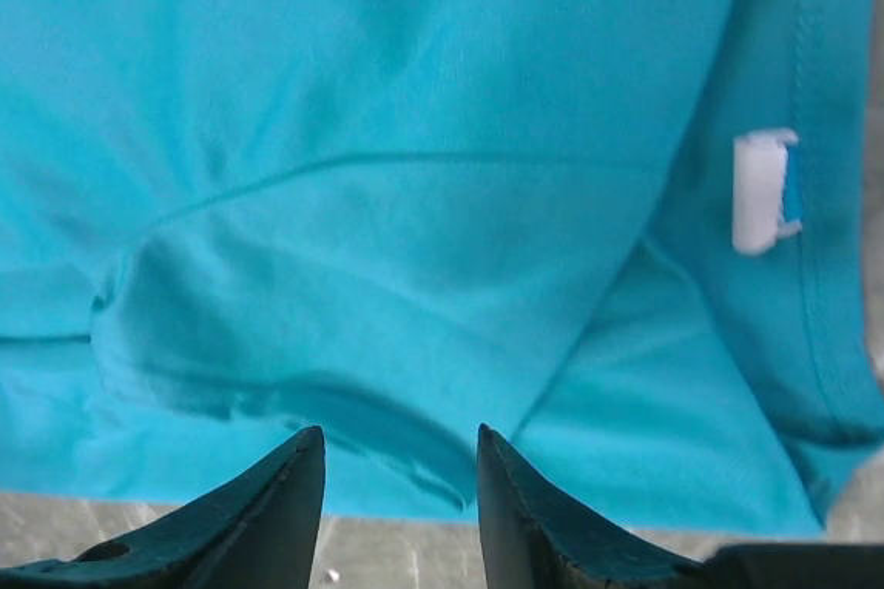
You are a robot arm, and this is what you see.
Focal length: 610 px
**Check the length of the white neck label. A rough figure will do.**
About 30 millimetres.

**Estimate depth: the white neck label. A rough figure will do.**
About 146 millimetres.

